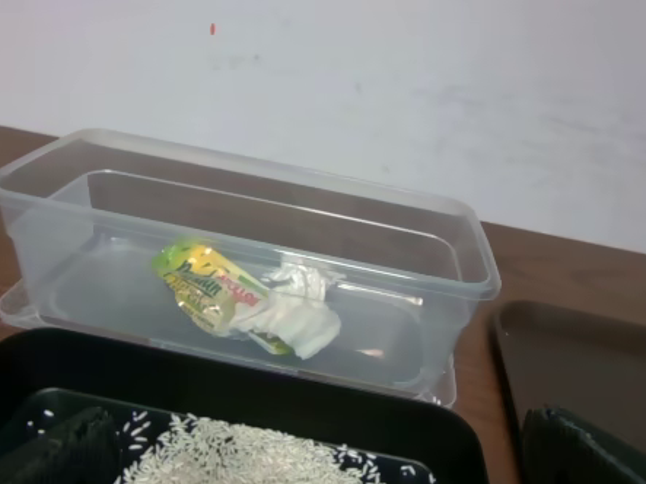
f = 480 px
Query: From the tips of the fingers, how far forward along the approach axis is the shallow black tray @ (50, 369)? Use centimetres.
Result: 15.3
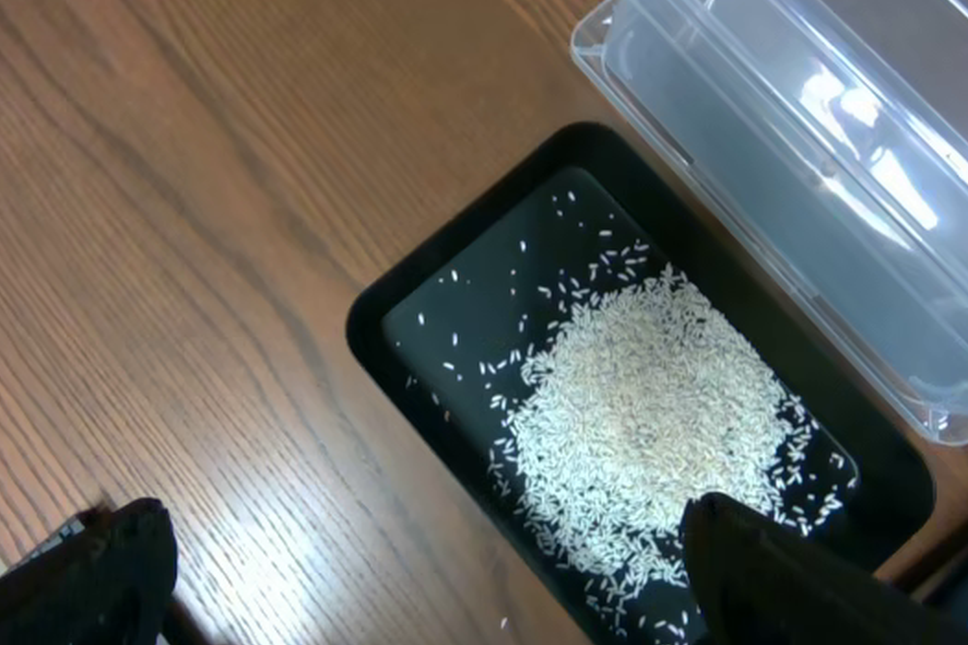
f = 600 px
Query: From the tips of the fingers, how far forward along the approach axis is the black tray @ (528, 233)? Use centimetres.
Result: 27.1
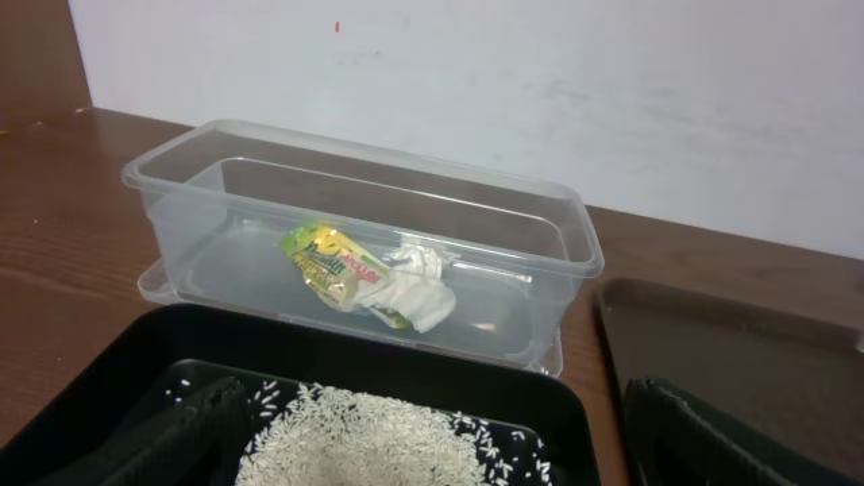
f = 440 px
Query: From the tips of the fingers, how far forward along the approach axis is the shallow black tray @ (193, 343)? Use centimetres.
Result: 15.4
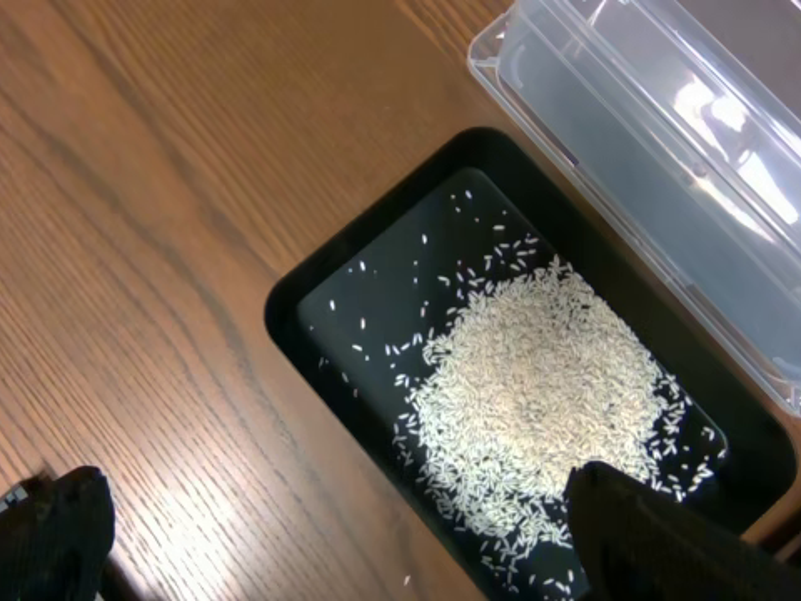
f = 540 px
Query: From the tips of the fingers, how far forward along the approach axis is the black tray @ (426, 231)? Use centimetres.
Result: 26.9
